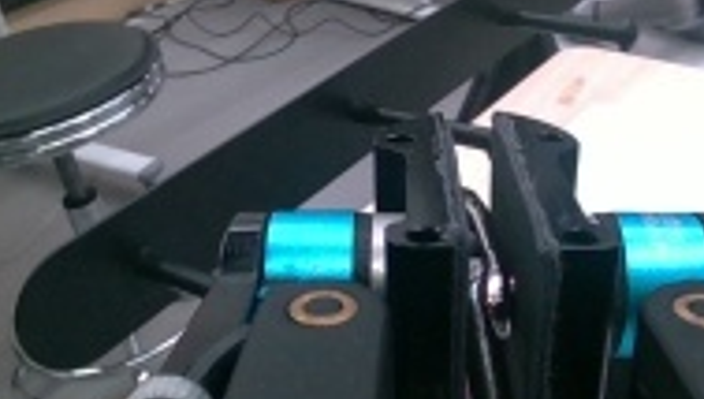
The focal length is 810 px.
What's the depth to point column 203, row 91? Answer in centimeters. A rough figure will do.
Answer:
211 centimeters
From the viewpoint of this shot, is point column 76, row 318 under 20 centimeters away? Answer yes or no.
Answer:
yes
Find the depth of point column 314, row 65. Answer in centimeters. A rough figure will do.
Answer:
215 centimeters
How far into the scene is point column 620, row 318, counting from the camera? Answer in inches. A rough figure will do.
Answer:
3 inches
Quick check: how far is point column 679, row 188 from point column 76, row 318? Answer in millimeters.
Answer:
388 millimeters
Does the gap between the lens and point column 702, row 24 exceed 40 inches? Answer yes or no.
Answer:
yes
